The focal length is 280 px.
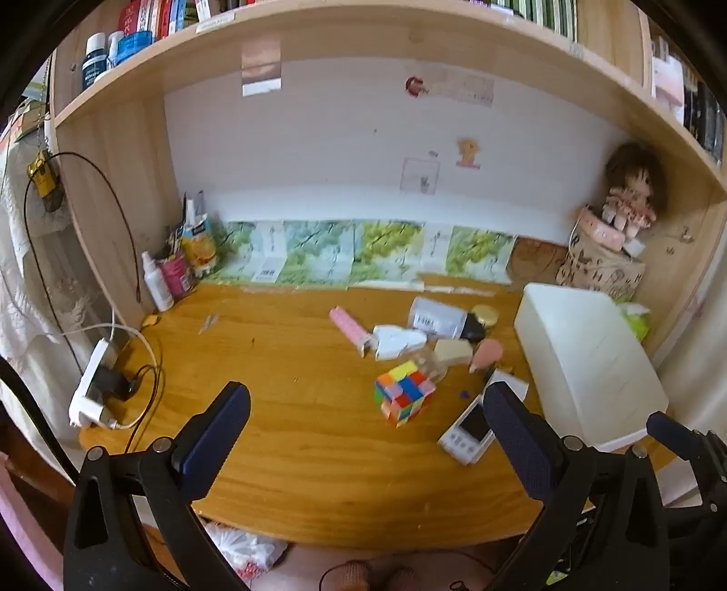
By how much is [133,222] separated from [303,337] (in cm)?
40.0

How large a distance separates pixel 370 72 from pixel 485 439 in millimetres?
592

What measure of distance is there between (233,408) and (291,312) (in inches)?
16.10

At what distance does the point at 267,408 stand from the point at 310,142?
46.0 centimetres

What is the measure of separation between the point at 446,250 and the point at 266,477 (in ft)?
1.778

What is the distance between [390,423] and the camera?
1.106ft

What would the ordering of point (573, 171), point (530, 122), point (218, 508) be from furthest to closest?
point (573, 171) > point (530, 122) > point (218, 508)

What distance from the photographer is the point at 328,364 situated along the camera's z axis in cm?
40.6

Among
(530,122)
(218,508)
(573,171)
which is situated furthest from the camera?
(573,171)

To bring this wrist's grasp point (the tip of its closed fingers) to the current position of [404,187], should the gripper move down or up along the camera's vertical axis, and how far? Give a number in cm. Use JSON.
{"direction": "up", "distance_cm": 26.1}

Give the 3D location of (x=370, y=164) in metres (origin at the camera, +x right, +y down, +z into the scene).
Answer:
(0.013, -0.262, 0.482)

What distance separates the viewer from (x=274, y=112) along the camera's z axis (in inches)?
16.33

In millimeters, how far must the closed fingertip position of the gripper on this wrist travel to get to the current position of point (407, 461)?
234

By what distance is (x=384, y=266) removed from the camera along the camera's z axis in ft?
1.980

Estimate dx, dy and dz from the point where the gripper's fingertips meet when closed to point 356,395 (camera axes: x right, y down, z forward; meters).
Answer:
(-0.010, 0.090, 0.239)

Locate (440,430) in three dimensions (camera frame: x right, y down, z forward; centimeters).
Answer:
(9.9, 16.5, 32.8)

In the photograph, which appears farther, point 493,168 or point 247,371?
point 493,168

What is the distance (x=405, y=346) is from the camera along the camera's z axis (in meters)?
0.417

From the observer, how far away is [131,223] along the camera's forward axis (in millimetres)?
368

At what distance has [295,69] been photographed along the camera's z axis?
0.360m

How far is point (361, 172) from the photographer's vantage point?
49.3cm

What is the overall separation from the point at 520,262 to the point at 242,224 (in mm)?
652

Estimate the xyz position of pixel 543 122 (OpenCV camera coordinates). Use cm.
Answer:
(35.2, -35.5, 37.6)

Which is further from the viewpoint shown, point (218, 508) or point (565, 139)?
point (565, 139)

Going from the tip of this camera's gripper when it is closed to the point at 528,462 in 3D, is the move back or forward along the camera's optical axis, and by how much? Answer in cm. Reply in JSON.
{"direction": "back", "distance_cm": 6.4}

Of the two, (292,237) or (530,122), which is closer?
(530,122)

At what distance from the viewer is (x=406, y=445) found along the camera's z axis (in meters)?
0.313
